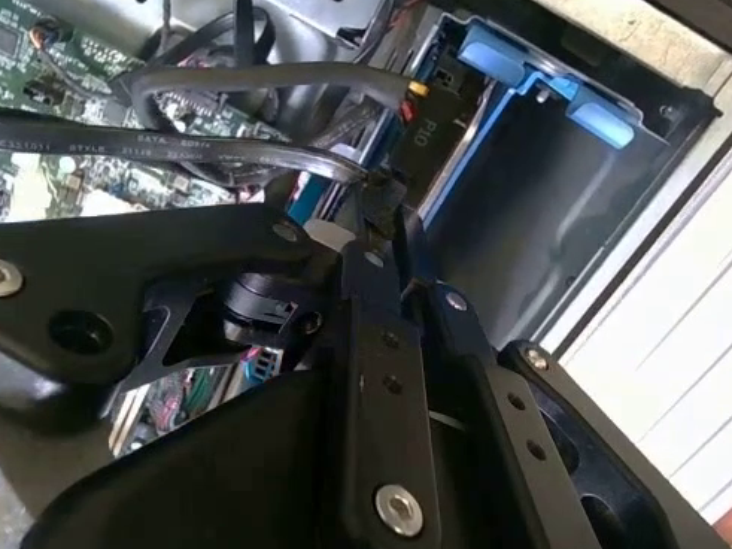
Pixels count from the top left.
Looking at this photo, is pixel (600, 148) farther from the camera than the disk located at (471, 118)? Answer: yes
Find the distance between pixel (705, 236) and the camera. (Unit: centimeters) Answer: I'd say 32.6 centimeters.
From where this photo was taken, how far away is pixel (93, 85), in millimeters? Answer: It's about 283 millimeters away.
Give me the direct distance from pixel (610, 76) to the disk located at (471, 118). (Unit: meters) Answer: 0.035 meters or so.
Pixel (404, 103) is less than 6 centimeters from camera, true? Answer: no
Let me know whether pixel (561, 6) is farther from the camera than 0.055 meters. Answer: yes
